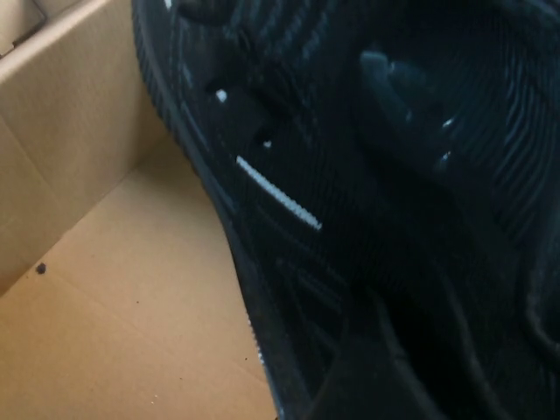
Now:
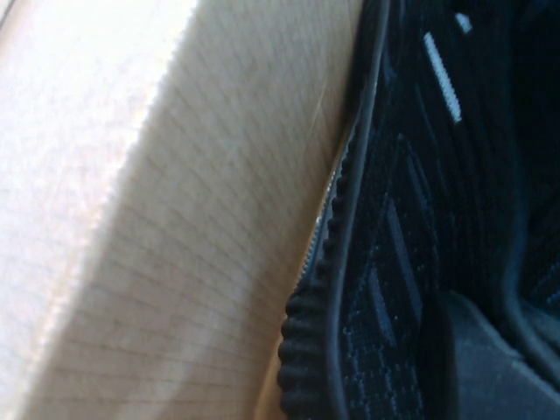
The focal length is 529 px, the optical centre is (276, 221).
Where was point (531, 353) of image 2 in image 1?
on the gripper
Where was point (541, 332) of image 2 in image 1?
on the gripper
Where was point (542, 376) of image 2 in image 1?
on the gripper
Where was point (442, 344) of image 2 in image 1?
on the gripper
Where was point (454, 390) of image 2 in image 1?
on the gripper
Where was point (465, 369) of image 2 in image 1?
on the gripper
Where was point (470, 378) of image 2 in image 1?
on the gripper
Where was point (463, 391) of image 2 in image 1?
on the gripper
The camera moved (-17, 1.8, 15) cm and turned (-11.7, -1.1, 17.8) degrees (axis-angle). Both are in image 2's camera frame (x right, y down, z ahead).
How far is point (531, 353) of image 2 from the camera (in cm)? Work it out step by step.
In image 1: it moves with the camera, so can't triangulate
Depth by eye ≈ 9.0 cm
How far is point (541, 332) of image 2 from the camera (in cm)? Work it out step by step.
In image 1: it moves with the camera, so can't triangulate
Depth by eye ≈ 9.1 cm
